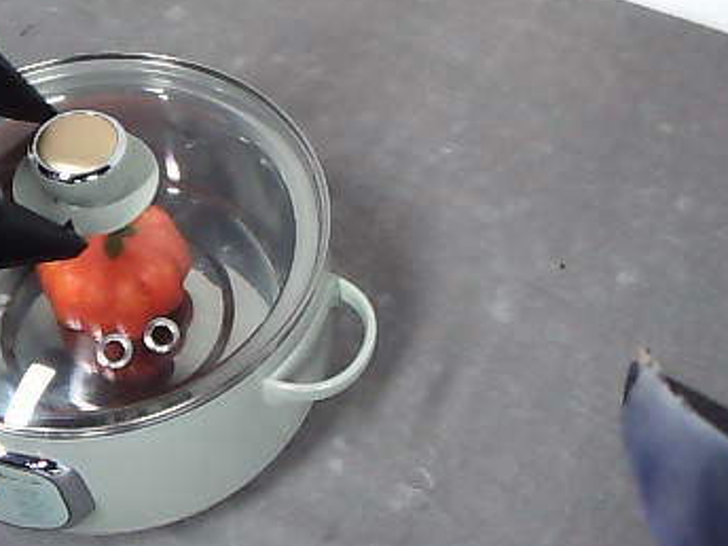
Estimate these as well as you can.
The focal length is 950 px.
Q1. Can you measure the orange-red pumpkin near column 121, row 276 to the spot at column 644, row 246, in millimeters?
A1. 360

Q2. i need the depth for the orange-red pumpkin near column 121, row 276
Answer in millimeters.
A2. 502

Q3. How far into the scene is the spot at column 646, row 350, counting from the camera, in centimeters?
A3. 62.2

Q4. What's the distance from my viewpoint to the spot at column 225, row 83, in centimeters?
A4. 53.2

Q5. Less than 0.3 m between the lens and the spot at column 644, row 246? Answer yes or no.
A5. No.

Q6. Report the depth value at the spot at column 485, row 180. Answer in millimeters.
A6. 691

